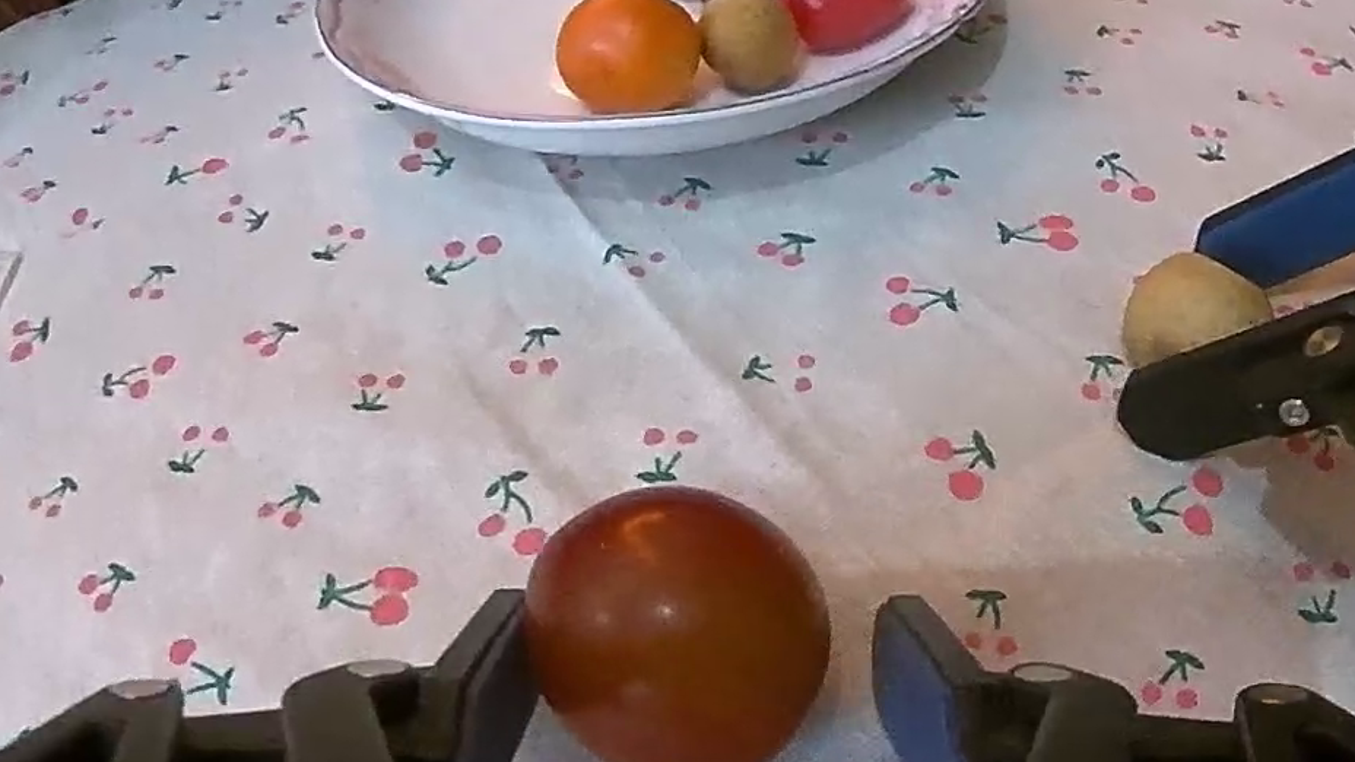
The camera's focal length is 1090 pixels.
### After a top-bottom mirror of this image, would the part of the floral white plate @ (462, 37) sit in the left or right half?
Left

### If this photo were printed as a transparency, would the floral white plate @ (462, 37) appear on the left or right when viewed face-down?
Right

